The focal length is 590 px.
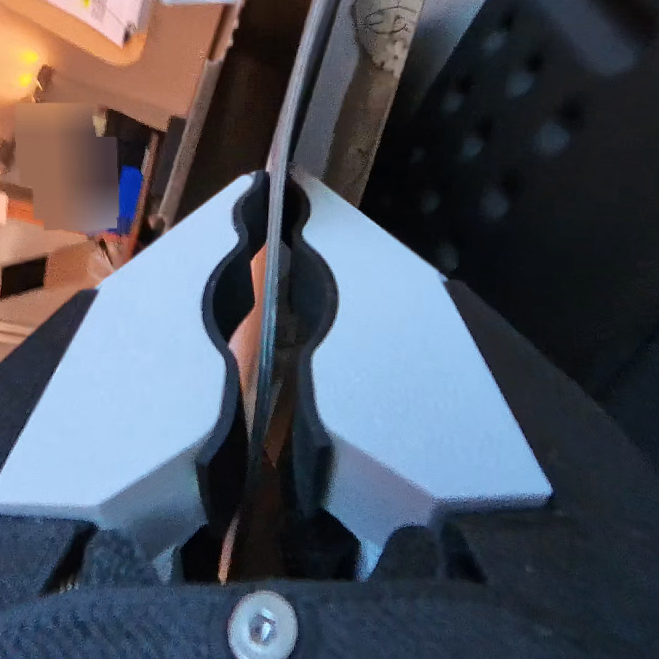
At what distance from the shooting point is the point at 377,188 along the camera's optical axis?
0.207 m

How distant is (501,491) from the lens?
0.236 ft

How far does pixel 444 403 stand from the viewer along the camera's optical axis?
0.080 meters

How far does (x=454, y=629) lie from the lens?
57 millimetres

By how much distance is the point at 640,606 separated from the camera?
0.211ft

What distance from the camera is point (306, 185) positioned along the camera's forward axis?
119 millimetres

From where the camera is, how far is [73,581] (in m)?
0.063

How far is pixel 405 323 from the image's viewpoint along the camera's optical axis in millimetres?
91

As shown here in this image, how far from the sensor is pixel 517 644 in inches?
2.24

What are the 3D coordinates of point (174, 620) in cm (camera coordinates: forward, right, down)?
(5.5, -1.4, 2.4)
